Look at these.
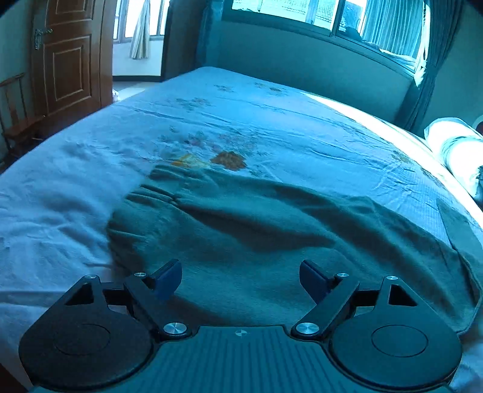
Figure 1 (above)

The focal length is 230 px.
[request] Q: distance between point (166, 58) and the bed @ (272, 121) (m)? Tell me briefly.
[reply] Straight line: 1.526 meters.
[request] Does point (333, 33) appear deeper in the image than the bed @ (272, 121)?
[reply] Yes.
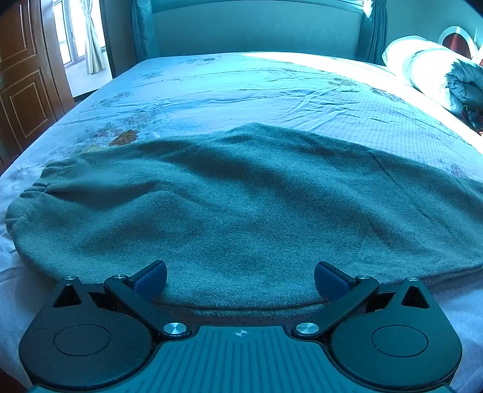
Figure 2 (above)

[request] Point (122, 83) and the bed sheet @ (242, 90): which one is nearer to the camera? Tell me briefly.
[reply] Closer: the bed sheet @ (242, 90)
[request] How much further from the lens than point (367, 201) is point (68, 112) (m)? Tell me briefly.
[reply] Roughly 0.327 meters farther from the camera.
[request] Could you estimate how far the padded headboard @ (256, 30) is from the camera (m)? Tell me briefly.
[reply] The depth is 1.241 meters.
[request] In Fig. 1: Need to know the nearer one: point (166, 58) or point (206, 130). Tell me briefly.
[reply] The nearer one is point (206, 130).
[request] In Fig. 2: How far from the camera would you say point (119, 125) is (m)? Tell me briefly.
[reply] Looks like 0.415 meters.
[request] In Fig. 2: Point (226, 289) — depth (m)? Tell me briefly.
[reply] Point (226, 289) sits about 0.159 meters away.
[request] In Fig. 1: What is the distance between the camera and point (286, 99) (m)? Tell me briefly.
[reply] Looks like 0.835 meters.
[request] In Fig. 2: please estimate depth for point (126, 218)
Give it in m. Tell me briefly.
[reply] Its depth is about 0.197 meters.
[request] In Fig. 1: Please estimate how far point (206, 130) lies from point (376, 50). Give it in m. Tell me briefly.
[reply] About 1.812 meters apart.
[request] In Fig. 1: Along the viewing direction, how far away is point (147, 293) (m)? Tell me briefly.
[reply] 0.081 meters from the camera.
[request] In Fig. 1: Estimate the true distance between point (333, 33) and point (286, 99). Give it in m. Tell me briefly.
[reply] About 1.105 meters, straight-line.
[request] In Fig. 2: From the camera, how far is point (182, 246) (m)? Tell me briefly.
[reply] Close to 0.189 meters.
